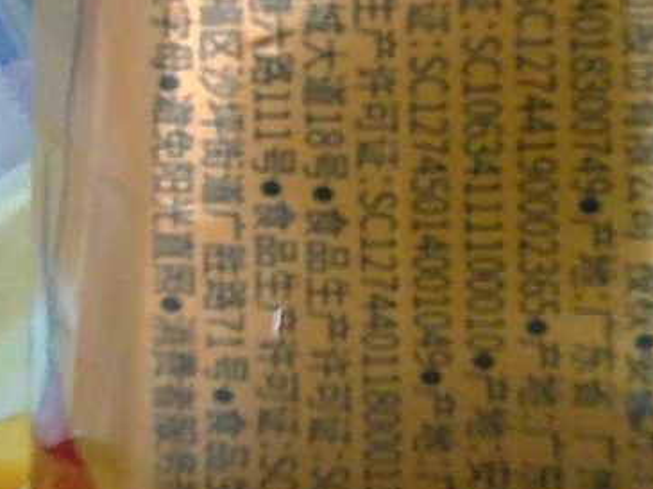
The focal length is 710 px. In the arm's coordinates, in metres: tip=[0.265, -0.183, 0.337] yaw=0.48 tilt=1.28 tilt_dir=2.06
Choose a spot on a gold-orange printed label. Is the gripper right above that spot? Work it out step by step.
Gold-orange printed label: pixel (437, 162)
Going straight down, the gripper lands at: (419, 411)
Offset right in the picture ≈ 0.004 m
Offset up in the picture ≈ -0.005 m, after correcting for the viewing angle (in raw pixels, the point is above the landing spot)
Picture right, in the arm's axes = (cos(yaw), sin(yaw)) = (cos(0.48), sin(0.48)) = (0.887, 0.462)
Picture up, in the arm's axes = (-sin(yaw), cos(yaw)) = (-0.462, 0.887)
Move = offset right * picture right + offset up * picture up = 0.004 * (0.887, 0.462) + (-0.005) * (-0.462, 0.887) = (0.006, -0.003) m
New position = tip + move = (0.265, -0.183) + (0.006, -0.003) = (0.271, -0.186) m
Length of the move = sqrt(0.006^2 + (-0.003)^2) = 0.007 m
Lined up (within 0.02 m)? 0.007 < 0.02, so yes
